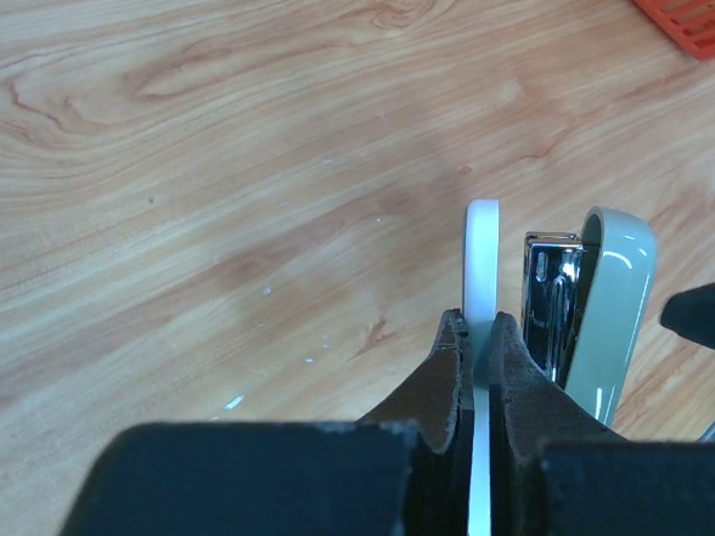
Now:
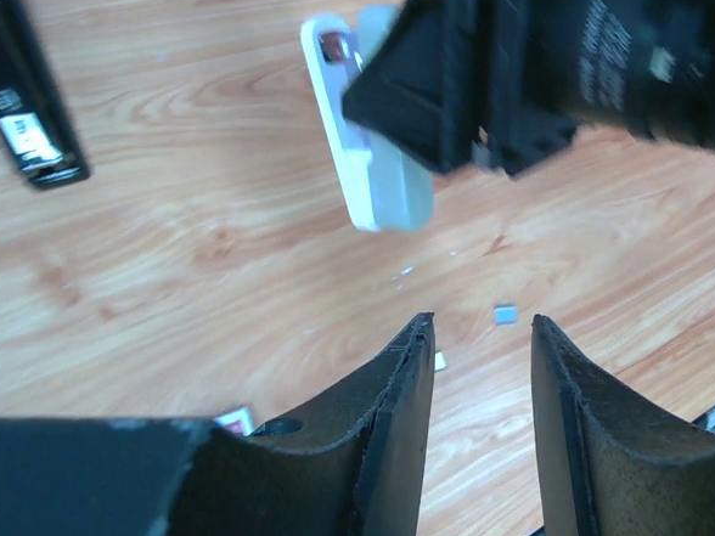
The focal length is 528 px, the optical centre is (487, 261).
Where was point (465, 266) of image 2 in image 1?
[328, 377]
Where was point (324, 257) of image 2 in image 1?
[79, 411]
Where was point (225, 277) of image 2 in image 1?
out of view
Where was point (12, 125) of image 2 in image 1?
out of view
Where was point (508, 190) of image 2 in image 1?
[389, 249]
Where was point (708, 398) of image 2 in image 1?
hidden
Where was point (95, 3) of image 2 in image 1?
out of view
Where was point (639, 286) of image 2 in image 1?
hidden
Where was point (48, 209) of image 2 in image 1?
out of view
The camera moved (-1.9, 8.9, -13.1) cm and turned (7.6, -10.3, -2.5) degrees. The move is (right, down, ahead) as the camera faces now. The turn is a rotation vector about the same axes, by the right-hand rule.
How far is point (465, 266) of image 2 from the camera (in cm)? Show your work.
Match in image 1: (328, 377)
Lens distortion: small
With the camera's turn undone = (328, 377) rotated by (-7.6, 10.3, 2.5) degrees = (417, 442)
Shift in y = 442 − 266 = 176 px
Pixels from centre = 442 − 261 = 181 px
Depth = (focal length × move down − pixels from centre × move ahead) ÷ shift = (528 × 8.9 − 181 × (-13.1)) ÷ 176 = (4699.2 − (-2371.1)) ÷ 176 = 7070.3 ÷ 176 = 40.2 cm
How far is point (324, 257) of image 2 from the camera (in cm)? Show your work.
Match in image 1: (79, 411)
Lens distortion: small
With the camera's turn undone = (79, 411) rotated by (-7.6, 10.3, 2.5) degrees = (193, 453)
Shift in y = 453 − 257 = 196 px
Pixels from centre = 453 − 261 = 192 px
Depth = (focal length × move down − pixels from centre × move ahead) ÷ shift = (528 × 8.9 − 192 × (-13.1)) ÷ 196 = (4699.2 − (-2515.2)) ÷ 196 = 7214.4 ÷ 196 = 36.8 cm
